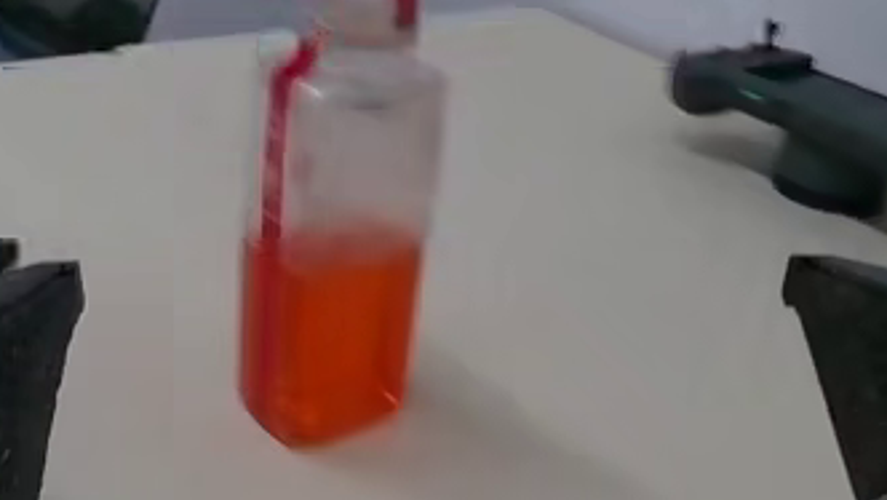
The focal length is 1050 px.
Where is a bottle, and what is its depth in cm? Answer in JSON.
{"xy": [353, 113], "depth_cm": 30.9}
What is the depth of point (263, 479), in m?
0.347
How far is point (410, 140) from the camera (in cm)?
32.5
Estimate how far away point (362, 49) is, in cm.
30.6
